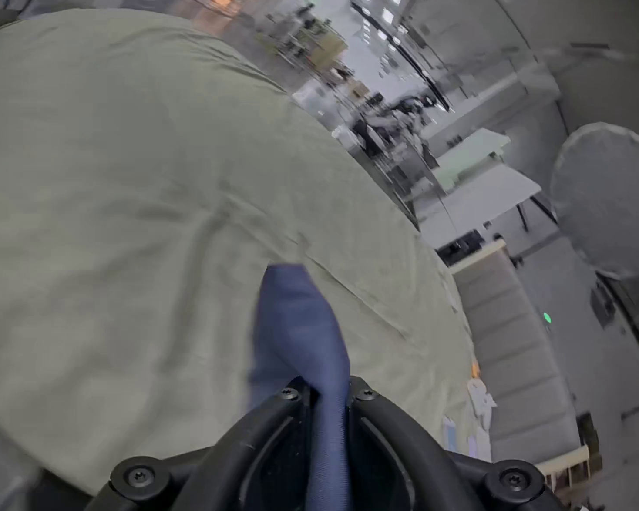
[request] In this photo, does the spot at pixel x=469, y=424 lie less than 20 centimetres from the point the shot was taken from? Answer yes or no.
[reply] no
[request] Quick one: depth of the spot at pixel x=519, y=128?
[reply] It's roughly 435.5 centimetres from the lens.
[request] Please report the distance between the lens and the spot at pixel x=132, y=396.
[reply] Estimated at 14.5 centimetres.
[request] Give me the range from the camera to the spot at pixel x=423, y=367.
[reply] About 52.6 centimetres.
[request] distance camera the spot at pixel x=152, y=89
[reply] Looks like 34.5 centimetres.
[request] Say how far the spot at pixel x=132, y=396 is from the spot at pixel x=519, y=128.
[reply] My estimate is 745.6 centimetres.
